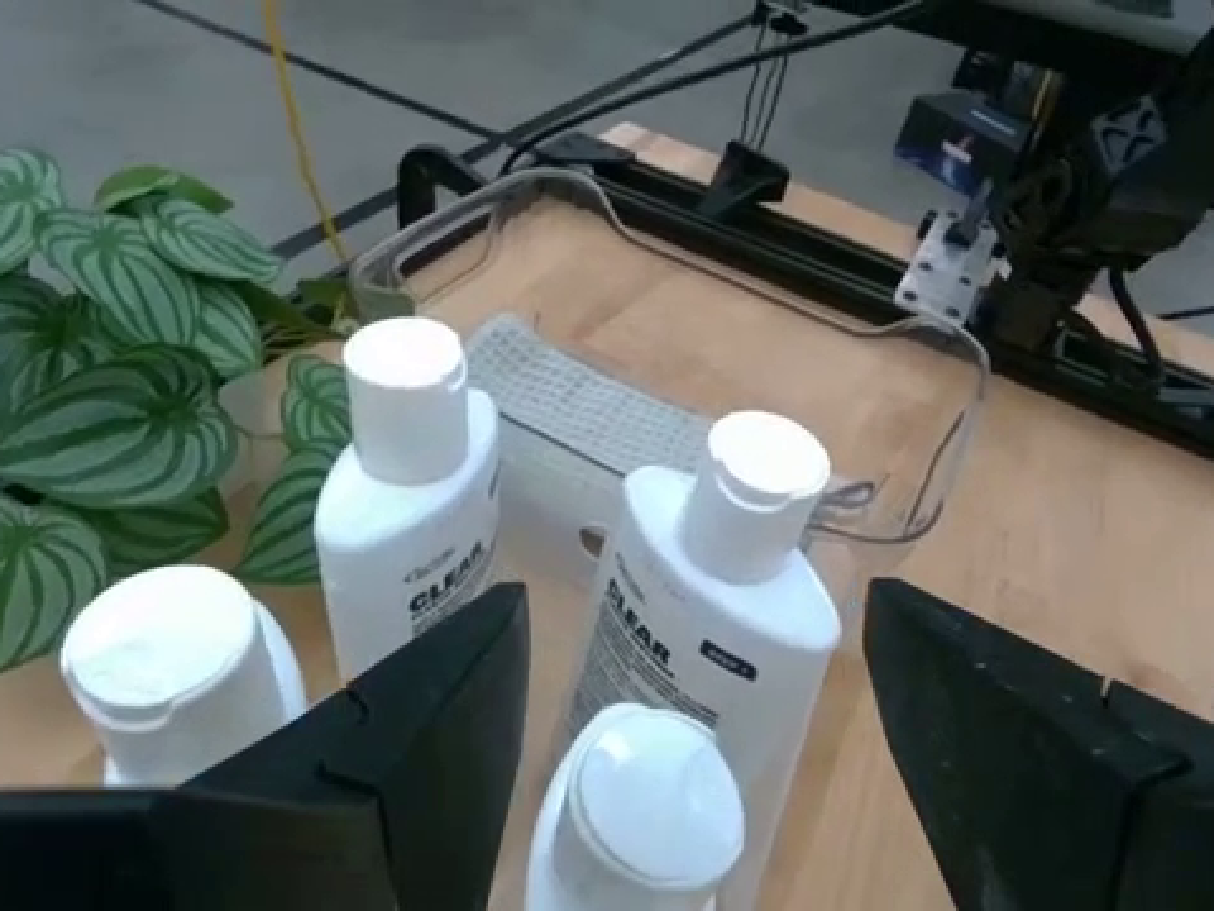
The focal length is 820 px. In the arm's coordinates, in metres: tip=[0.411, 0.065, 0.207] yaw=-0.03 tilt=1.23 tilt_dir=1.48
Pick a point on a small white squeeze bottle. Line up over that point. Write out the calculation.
Small white squeeze bottle: at (641, 821)
Where the gripper would land: (653, 712)
Error right in the picture: about -0.002 m
Error up in the picture: about -0.017 m
Picture right, in the arm's axes = (cos(yaw), sin(yaw)) = (cos(-0.03), sin(-0.03)) = (1.000, -0.030)
Picture up, in the arm's axes = (-sin(yaw), cos(yaw)) = (0.030, 1.000)
Move = error right * picture right + error up * picture up = -0.002 * (1.000, -0.030) + (-0.017) * (0.030, 1.000) = (-0.003, -0.017) m
Goal = tip + move = (0.411, 0.065) + (-0.003, -0.017) = (0.408, 0.048) m
Distance to move = sqrt((-0.003)^2 + (-0.017)^2) = 0.017 m
Lined up before the move (within 0.02 m)? 0.017 < 0.02, so yes
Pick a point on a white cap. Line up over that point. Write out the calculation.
White cap: at (403, 353)
Where the gripper would land: (653, 712)
Error right in the picture: about -0.054 m
Error up in the picture: about 0.080 m
Picture right, in the arm's axes = (cos(yaw), sin(yaw)) = (cos(-0.03), sin(-0.03)) = (1.000, -0.030)
Picture up, in the arm's axes = (-sin(yaw), cos(yaw)) = (0.030, 1.000)
Move = error right * picture right + error up * picture up = -0.054 * (1.000, -0.030) + 0.080 * (0.030, 1.000) = (-0.052, 0.082) m
Goal = tip + move = (0.411, 0.065) + (-0.052, 0.082) = (0.359, 0.147) m
Distance to move = sqrt((-0.052)^2 + 0.082^2) = 0.097 m
Lined up before the move (within 0.02 m)? 0.097 >= 0.02, so no
